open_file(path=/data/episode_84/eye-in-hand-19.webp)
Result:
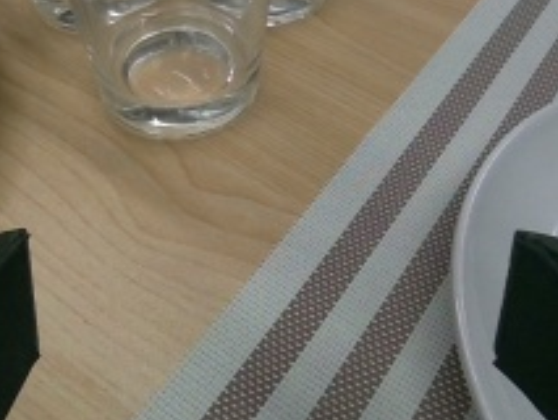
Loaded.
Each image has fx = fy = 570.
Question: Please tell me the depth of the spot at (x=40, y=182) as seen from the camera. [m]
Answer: about 0.195 m

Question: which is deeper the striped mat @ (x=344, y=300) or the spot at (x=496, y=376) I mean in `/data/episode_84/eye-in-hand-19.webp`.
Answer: the striped mat @ (x=344, y=300)

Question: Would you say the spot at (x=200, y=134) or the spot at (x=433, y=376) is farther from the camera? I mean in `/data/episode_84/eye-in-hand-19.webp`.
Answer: the spot at (x=200, y=134)

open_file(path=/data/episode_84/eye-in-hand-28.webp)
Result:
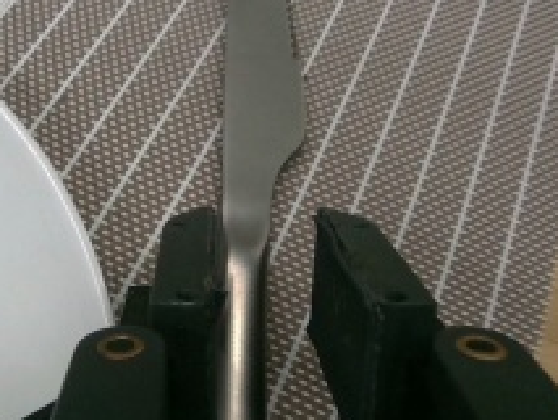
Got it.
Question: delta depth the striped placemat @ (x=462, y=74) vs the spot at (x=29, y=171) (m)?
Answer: about 0.060 m

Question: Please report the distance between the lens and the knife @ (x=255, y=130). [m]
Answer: about 0.140 m

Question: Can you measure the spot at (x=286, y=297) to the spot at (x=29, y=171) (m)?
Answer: about 0.058 m

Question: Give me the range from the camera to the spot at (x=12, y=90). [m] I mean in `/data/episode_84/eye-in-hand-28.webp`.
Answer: about 0.132 m

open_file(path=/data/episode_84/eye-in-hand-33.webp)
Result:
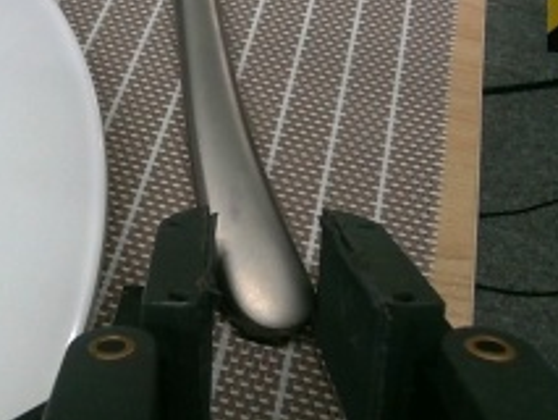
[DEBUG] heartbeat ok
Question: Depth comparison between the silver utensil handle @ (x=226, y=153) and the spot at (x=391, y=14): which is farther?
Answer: the spot at (x=391, y=14)

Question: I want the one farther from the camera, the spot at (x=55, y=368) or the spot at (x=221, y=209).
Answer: the spot at (x=221, y=209)

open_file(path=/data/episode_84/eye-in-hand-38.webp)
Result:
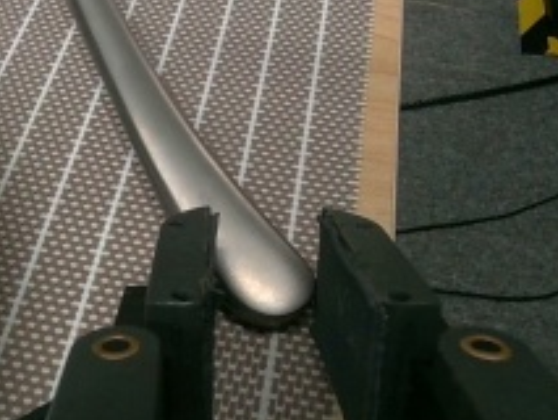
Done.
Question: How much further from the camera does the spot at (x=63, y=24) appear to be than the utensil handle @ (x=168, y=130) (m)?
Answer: about 0.026 m

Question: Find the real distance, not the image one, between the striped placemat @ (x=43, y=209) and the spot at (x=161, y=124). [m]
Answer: about 0.031 m

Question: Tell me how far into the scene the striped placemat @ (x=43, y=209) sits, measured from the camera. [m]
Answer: about 0.118 m

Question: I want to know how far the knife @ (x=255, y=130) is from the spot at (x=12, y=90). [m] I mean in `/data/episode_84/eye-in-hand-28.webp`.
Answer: about 0.060 m

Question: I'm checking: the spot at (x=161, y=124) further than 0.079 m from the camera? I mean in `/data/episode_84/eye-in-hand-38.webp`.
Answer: yes

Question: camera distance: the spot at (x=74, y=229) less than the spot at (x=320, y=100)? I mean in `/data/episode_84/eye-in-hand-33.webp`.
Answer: yes

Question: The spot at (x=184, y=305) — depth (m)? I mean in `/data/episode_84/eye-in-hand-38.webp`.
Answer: about 0.069 m

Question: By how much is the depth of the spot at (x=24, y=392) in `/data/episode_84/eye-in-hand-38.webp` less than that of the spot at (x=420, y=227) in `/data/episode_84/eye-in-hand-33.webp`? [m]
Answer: 0.029 m

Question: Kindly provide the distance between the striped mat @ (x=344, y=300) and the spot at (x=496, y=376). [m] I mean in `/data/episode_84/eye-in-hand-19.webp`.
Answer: about 0.047 m

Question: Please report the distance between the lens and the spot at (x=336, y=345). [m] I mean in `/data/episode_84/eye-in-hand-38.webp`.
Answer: about 0.086 m

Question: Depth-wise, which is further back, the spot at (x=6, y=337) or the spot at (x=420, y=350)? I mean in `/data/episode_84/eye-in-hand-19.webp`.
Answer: the spot at (x=420, y=350)

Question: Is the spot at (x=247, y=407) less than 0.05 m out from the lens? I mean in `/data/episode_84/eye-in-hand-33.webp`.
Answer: no

